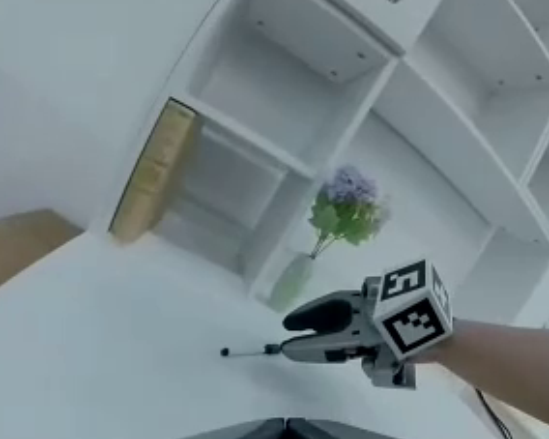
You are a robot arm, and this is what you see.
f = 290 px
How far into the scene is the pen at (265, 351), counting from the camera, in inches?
14.8
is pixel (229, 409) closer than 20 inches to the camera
yes
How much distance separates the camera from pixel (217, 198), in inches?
27.8
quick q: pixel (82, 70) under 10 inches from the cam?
no
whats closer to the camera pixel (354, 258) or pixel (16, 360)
pixel (16, 360)
